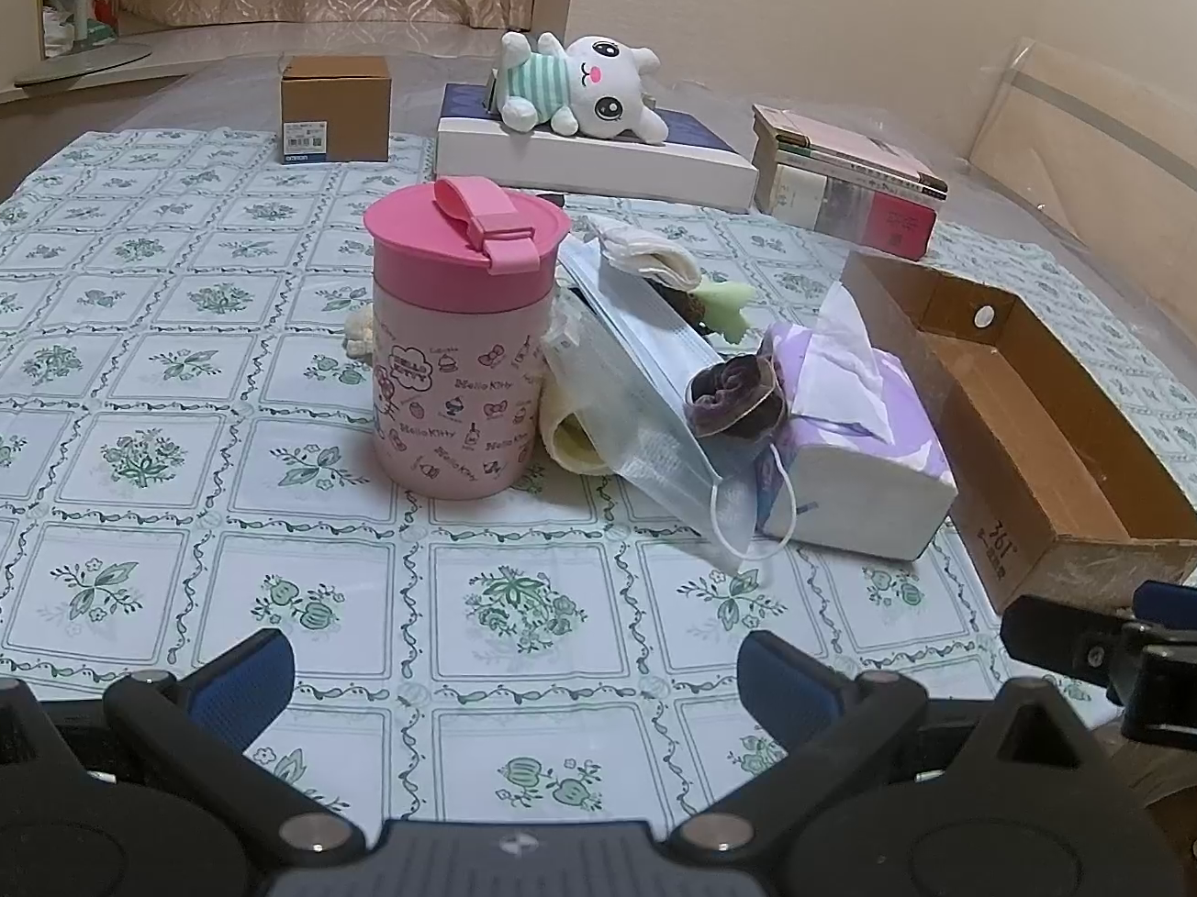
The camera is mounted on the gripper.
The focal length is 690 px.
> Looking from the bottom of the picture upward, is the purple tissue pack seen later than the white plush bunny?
No.
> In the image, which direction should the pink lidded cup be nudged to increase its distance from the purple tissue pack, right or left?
Left.
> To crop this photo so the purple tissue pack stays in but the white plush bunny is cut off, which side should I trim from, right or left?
Left.
